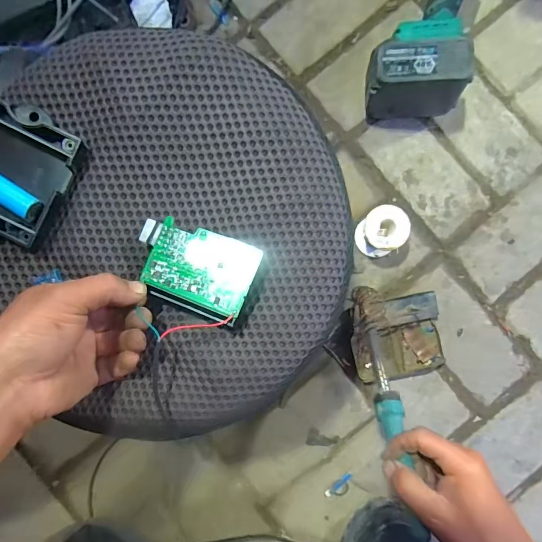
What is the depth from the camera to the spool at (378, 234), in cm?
48.4
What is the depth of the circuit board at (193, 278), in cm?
27.6
